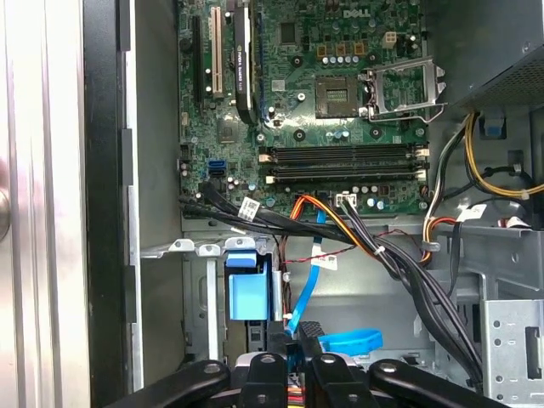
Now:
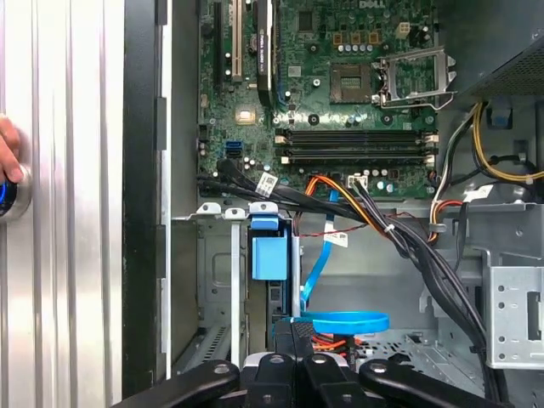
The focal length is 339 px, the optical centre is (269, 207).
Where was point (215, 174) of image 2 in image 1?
[198, 196]
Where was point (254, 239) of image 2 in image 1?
[231, 276]
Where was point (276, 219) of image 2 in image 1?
[254, 255]
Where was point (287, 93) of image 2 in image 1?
[271, 108]
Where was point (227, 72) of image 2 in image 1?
[208, 89]
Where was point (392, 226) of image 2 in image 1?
[382, 248]
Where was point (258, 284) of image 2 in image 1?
[237, 323]
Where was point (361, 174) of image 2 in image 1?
[350, 192]
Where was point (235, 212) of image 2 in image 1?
[209, 248]
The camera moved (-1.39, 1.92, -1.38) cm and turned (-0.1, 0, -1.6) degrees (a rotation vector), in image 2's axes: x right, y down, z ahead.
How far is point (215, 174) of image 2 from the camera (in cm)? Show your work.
Match in image 1: (198, 196)
Lens distortion: small
Corrected for the turn = (198, 196) rotated by (0.1, 0, 1.6) degrees = (198, 193)
Disparity in y = 193 − 174 = 19 px
Pixels from centre = 193 − 207 = -14 px
Depth = (focal length × move down − pixels from centre × move ahead) / disparity = (339 × 1.92 − (-14) × (-1.38)) / 19 = (650.88 − 19.32) / 19 = 631.56 / 19 = 33.2 cm
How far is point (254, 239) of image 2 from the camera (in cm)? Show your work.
Match in image 1: (231, 276)
Lens distortion: small
Corrected for the turn = (231, 276) rotated by (0.1, 0, 1.6) degrees = (229, 274)
Disparity in y = 274 − 239 = 35 px
Pixels from centre = 274 − 207 = 67 px
Depth = (focal length × move down − pixels from centre × move ahead) / disparity = (339 × 1.92 − 67 × (-1.38)) / 35 = (650.88 − (-92.46)) / 35 = 743.34 / 35 = 21.2 cm
